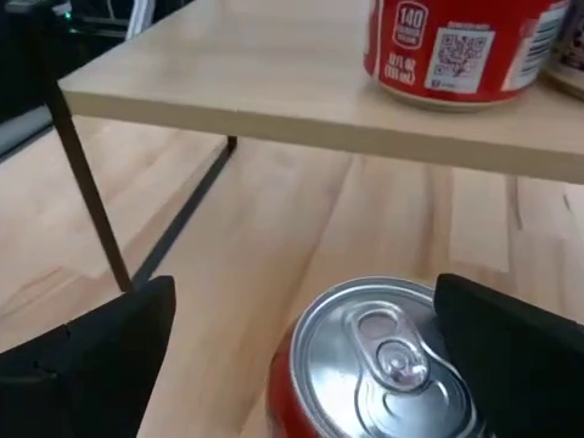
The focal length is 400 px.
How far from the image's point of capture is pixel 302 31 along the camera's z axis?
0.744ft

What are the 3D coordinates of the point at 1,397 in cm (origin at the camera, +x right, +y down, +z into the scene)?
(-3.5, 2.2, 4.6)

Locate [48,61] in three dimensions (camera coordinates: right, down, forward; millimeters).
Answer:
(-102, -66, 158)

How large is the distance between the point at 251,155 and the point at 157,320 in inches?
12.43

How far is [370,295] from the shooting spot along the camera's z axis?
0.128 meters

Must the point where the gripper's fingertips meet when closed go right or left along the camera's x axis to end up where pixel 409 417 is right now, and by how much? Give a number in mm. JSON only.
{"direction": "right", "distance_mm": 25}

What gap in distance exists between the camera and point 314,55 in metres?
0.196

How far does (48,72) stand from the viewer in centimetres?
15.9

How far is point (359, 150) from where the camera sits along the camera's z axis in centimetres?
14.8

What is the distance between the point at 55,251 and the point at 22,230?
43mm

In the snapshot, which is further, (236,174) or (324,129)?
(236,174)

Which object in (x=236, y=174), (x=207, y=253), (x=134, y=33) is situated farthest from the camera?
(x=134, y=33)

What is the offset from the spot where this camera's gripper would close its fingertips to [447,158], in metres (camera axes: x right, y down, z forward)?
(0.050, -0.040, 0.033)

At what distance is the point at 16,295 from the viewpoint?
0.259m

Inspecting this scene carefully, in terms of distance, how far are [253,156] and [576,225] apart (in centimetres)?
28.2

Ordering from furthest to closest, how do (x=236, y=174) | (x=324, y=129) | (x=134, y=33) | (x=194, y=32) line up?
1. (x=134, y=33)
2. (x=236, y=174)
3. (x=194, y=32)
4. (x=324, y=129)

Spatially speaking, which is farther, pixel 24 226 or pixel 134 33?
pixel 134 33

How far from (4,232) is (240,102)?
0.265 m

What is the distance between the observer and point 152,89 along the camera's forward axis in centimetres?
16.6

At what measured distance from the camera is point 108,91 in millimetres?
163

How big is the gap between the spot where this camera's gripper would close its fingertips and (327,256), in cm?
18.4

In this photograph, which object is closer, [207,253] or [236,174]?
[207,253]

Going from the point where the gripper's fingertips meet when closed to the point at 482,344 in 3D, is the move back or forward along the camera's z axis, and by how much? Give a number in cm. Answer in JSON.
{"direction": "back", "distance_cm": 2.2}

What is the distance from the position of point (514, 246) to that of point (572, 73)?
179 mm

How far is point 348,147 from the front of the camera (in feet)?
0.489

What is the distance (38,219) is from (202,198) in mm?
137

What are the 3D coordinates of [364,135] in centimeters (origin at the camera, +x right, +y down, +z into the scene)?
(2.6, -3.0, 14.5)
